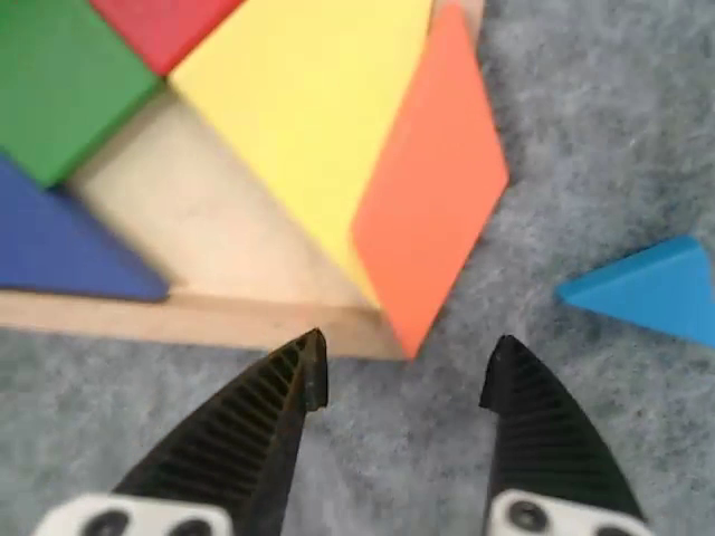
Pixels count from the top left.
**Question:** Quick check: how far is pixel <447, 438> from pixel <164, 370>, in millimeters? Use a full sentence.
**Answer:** As the crow flies, pixel <447, 438> to pixel <164, 370> is 86 mm.

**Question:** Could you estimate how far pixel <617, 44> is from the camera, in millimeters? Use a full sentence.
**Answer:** From the look of it, pixel <617, 44> is 115 mm from the camera.

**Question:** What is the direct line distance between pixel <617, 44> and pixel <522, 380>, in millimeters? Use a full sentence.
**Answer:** A string stretched from pixel <617, 44> to pixel <522, 380> would measure 79 mm.

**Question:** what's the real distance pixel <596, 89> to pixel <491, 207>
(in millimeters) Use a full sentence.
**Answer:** The direct distance between pixel <596, 89> and pixel <491, 207> works out to 36 mm.

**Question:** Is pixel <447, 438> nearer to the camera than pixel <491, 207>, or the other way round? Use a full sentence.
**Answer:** Depth-wise, of pixel <491, 207> and pixel <447, 438>, the nearer is pixel <491, 207>.

